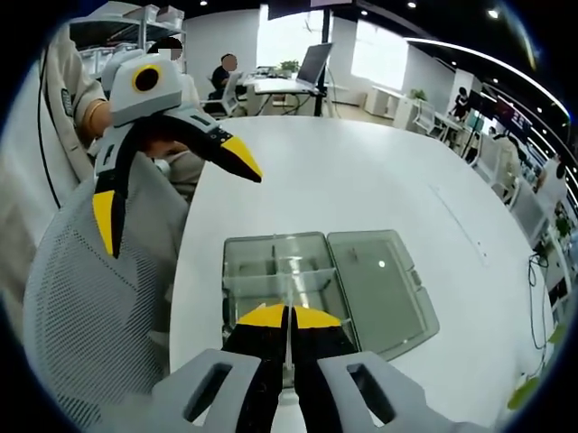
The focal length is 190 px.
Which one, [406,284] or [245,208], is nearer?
[406,284]

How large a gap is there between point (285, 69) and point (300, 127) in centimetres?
273.9

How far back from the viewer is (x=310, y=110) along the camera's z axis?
45.25 inches

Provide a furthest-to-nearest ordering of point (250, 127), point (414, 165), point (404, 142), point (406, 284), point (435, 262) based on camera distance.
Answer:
1. point (404, 142)
2. point (250, 127)
3. point (414, 165)
4. point (435, 262)
5. point (406, 284)

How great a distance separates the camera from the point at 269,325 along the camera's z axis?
8.0 centimetres

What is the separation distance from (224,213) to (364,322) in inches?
9.97

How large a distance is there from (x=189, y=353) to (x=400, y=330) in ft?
0.760

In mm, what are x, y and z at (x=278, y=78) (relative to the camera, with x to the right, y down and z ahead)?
(-154, -2033, 2165)

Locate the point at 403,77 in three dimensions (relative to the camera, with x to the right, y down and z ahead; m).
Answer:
(2.952, -3.734, 3.228)

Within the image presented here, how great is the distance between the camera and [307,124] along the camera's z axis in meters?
0.609

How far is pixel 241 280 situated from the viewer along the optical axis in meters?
0.170

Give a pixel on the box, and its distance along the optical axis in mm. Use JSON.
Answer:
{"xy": [272, 270], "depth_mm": 233}

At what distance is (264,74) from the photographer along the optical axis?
2.185 metres

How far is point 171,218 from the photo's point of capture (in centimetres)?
26.5

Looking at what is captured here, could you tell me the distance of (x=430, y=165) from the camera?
1.672ft

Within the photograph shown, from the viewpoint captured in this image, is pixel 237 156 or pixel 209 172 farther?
pixel 209 172

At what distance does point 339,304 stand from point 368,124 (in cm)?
80.6

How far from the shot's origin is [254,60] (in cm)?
307.1
